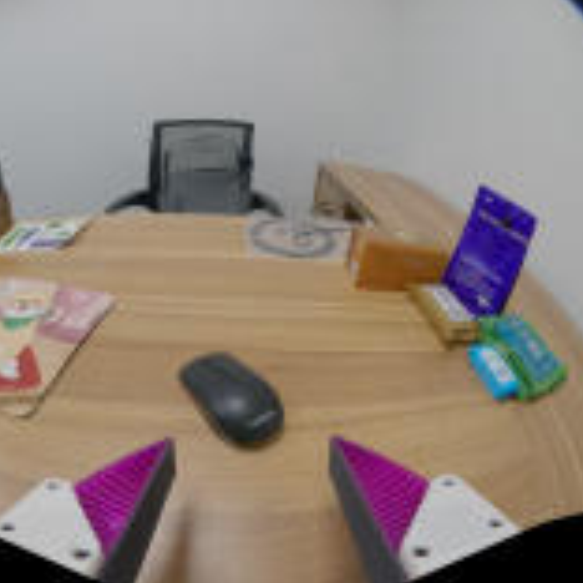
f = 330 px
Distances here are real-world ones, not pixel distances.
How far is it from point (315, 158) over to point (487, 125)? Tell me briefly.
1004 mm or so.
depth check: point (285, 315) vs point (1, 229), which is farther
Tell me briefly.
point (1, 229)
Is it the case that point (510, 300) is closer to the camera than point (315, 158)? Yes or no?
Yes.
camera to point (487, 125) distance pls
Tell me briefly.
About 863 mm from the camera.
